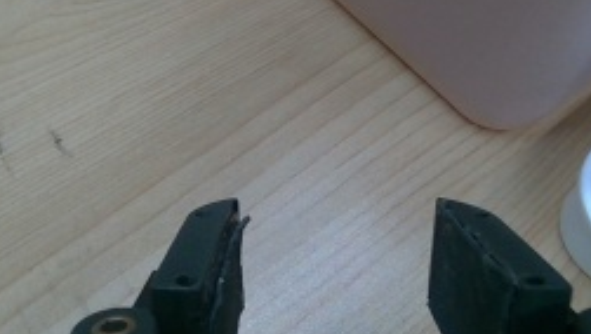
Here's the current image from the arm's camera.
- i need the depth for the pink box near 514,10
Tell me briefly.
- 156 mm from the camera.
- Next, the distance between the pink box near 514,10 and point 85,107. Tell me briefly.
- About 160 mm.
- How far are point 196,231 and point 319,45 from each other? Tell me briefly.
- Straight line: 146 mm.
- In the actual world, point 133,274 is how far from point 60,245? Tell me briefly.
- ~30 mm
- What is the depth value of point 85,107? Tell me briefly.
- Its depth is about 208 mm.
